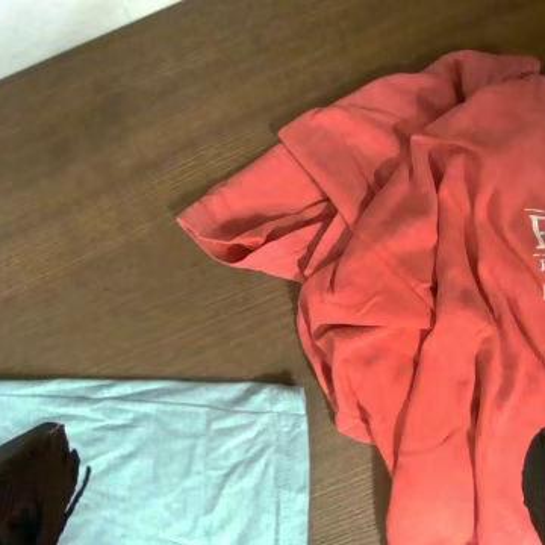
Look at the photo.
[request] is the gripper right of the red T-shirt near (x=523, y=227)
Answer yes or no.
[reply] No.
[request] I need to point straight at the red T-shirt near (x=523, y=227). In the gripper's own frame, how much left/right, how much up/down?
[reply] Right 5.5 in and down 1.2 in.
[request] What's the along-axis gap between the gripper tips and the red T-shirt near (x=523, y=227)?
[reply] 8.6 in.
